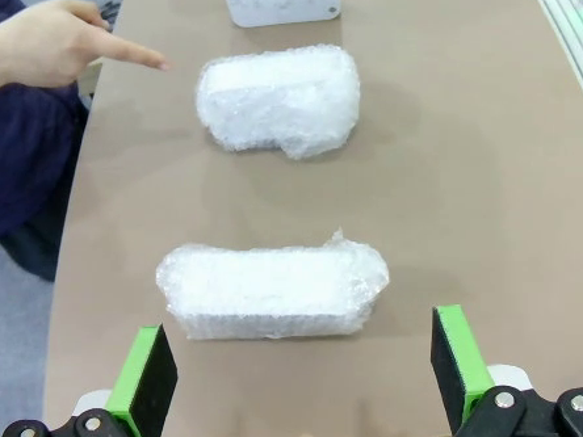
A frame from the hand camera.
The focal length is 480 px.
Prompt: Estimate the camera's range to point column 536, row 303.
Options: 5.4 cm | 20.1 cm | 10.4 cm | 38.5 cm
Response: 38.5 cm

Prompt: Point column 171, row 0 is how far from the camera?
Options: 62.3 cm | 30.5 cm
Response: 62.3 cm

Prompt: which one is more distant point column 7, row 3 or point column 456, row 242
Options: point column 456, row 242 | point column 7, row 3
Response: point column 7, row 3

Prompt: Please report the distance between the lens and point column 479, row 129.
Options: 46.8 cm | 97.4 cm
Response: 46.8 cm

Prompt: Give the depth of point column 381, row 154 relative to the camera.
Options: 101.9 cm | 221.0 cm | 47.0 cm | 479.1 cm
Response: 47.0 cm

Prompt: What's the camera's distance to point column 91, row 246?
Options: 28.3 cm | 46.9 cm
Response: 46.9 cm

